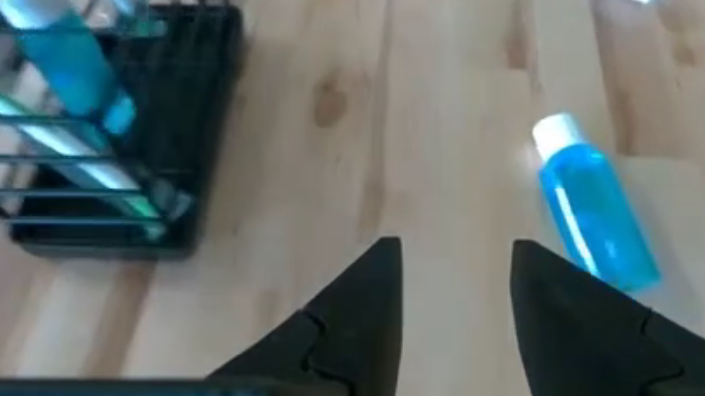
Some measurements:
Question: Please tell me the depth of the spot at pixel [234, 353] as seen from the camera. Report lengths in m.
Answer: 0.241 m.

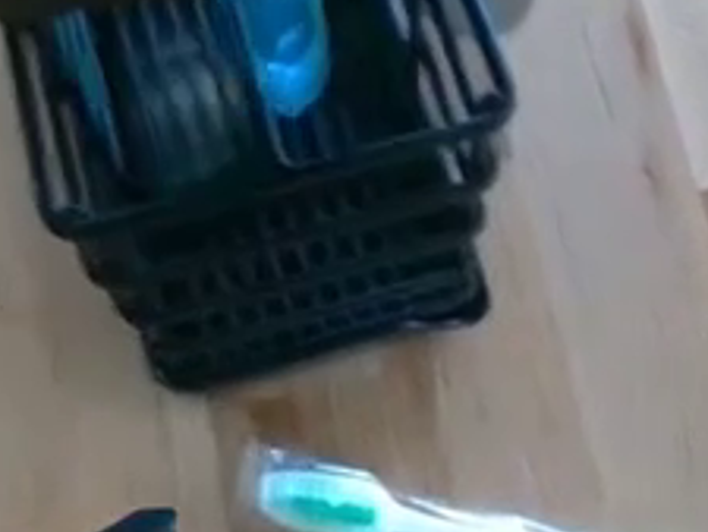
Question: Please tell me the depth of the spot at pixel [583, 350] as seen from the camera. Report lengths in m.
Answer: 0.246 m.

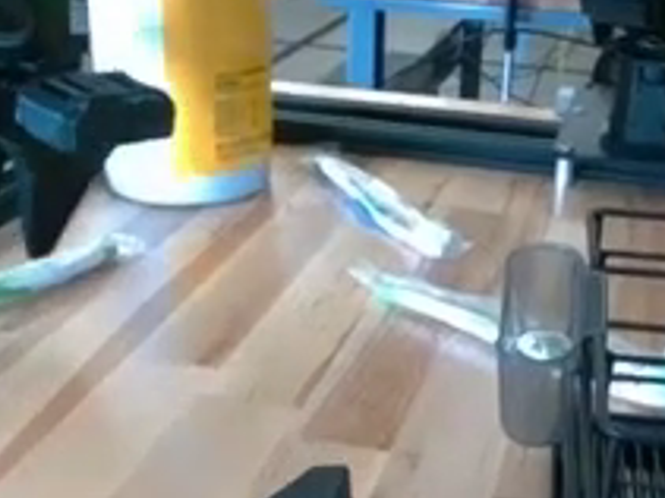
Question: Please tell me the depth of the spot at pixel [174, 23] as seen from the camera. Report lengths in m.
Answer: 0.623 m.

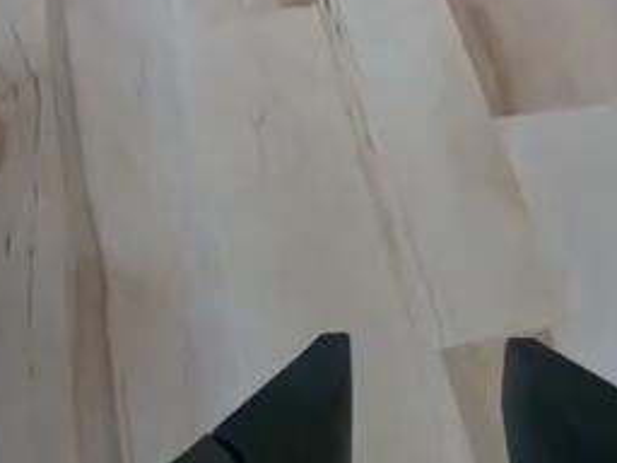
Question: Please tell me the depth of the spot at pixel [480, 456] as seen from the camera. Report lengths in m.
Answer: 0.191 m.

